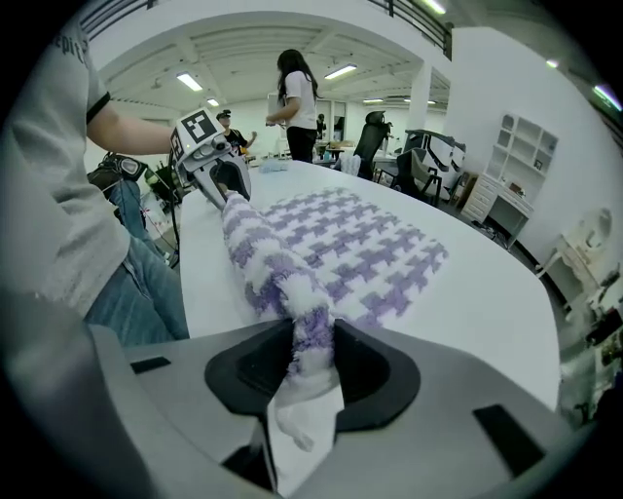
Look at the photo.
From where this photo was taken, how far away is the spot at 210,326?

approximately 14.8 cm

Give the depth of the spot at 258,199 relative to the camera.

approximately 38.3 cm

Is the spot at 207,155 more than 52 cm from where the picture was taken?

nope

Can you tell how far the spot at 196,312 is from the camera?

approximately 15.9 cm

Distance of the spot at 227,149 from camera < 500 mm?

yep

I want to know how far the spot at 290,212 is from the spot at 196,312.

approximately 25.0 cm

